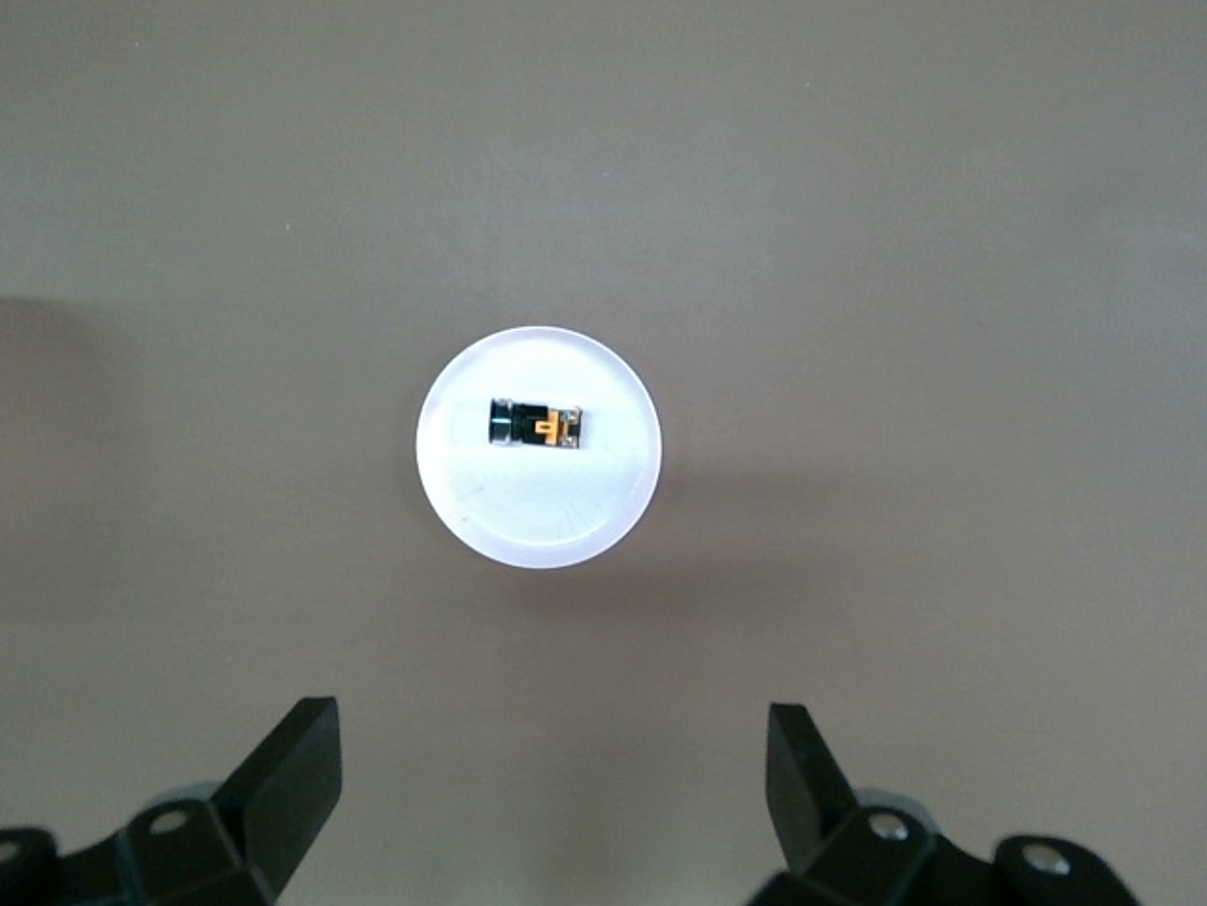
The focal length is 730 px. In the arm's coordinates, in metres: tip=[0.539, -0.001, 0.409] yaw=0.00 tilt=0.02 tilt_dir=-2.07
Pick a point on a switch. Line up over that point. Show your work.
Switch: at (540, 425)
Going straight down, the gripper lands at: (593, 465)
Gap right in the picture ≈ -0.039 m
Gap up in the picture ≈ 0.031 m
Picture right, in the arm's axes = (cos(yaw), sin(yaw)) = (cos(0.00), sin(0.00)) = (1.000, 0.000)
Picture up, in the arm's axes = (-sin(yaw), cos(yaw)) = (0.000, 1.000)
Move = gap right * picture right + gap up * picture up = -0.039 * (1.000, 0.000) + 0.031 * (0.000, 1.000) = (-0.039, 0.031) m
Target = tip + move = (0.539, -0.001) + (-0.039, 0.031) = (0.500, 0.030) m
Distance to move = sqrt((-0.039)^2 + 0.031^2) = 0.050 m
Lined up already (within 0.02 m)? 0.050 >= 0.02, so no
